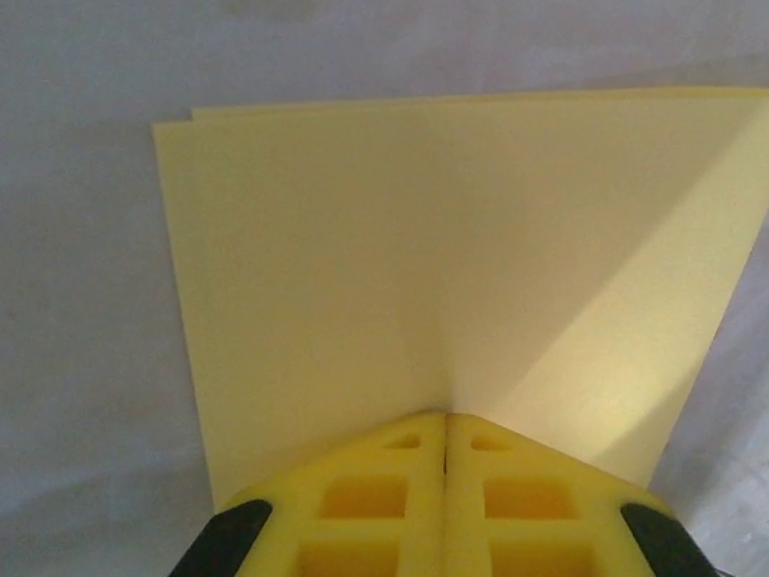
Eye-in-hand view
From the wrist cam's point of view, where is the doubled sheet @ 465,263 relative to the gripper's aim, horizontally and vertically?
Right by 3 mm / up by 34 mm
